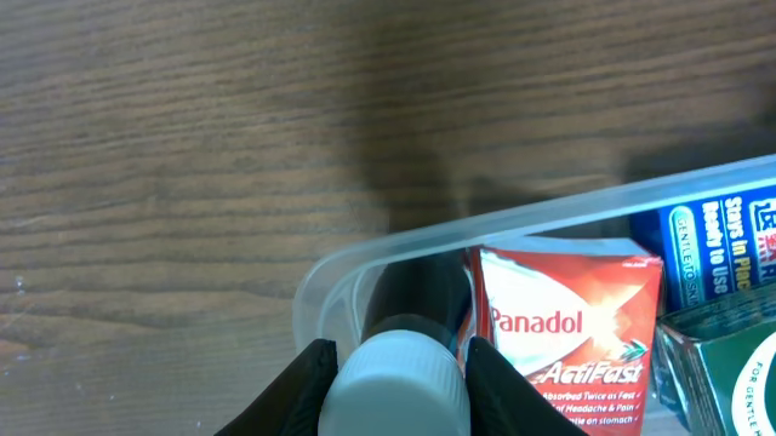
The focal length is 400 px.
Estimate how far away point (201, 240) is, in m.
0.20
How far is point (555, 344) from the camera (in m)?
0.15
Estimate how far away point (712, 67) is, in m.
0.18
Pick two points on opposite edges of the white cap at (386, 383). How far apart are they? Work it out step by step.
Physical size: about 2.7 cm
Edges: (332, 383), (464, 383)
Apparent size = 464 - 332 = 132 px
